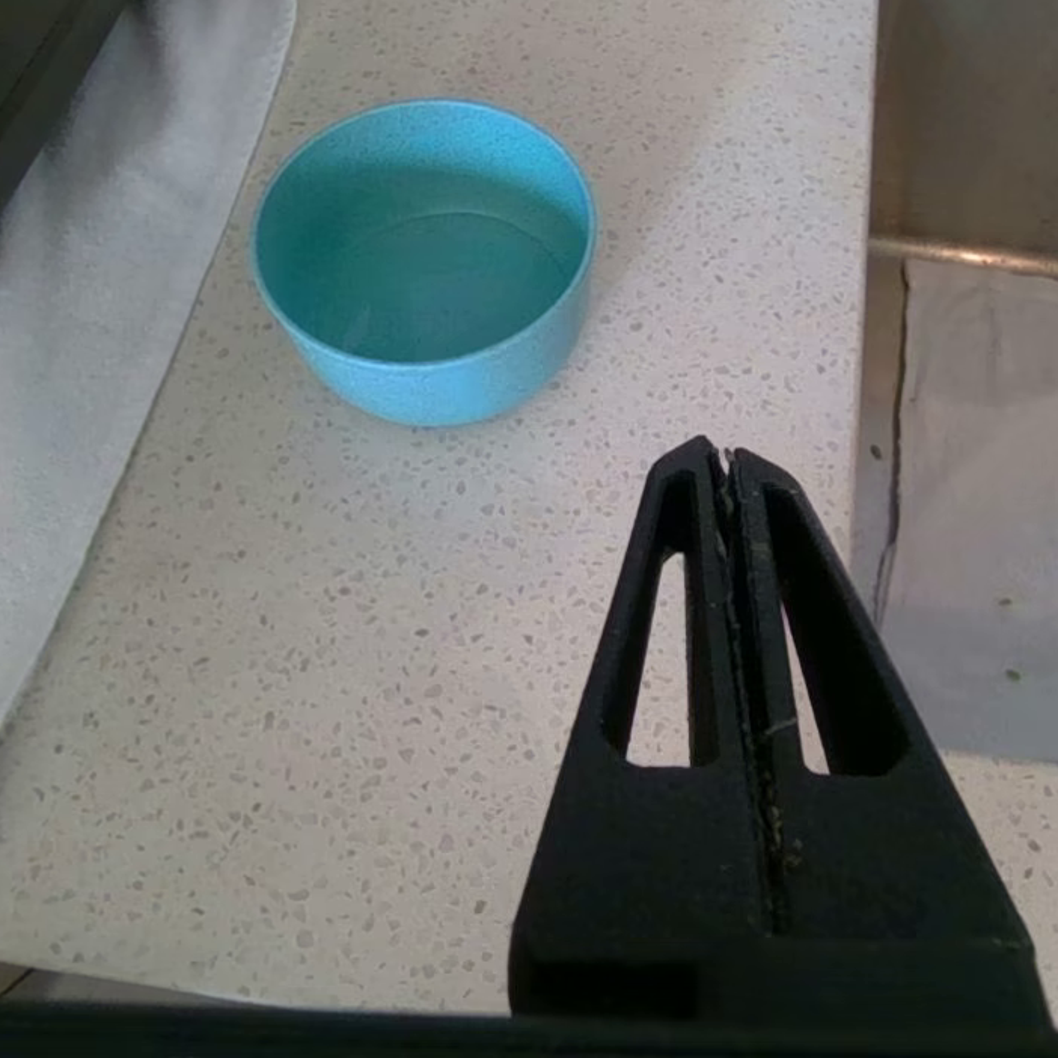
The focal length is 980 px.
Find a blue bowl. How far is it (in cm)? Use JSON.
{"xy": [422, 231], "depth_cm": 35.1}
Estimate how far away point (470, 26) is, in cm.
42.6
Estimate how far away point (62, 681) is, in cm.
30.5
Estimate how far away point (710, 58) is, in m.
0.421
